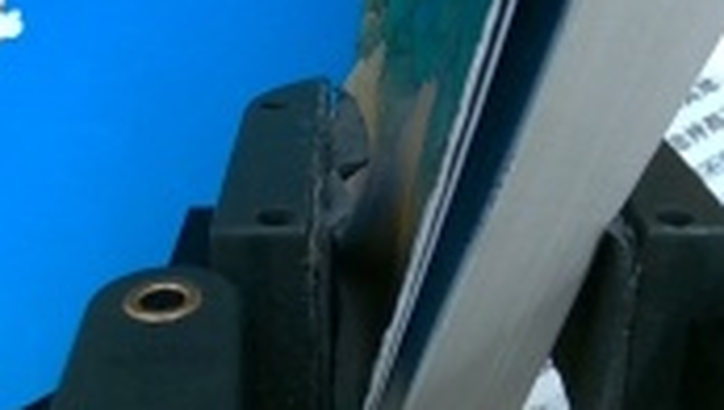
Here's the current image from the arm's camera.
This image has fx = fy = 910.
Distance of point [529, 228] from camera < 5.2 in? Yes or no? Yes.
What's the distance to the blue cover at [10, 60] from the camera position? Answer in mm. ~158 mm.
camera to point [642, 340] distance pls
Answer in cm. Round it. ~8 cm.
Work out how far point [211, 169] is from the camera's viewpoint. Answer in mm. ~144 mm.
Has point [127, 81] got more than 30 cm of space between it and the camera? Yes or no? No.
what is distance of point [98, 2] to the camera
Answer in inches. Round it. ~6 in.
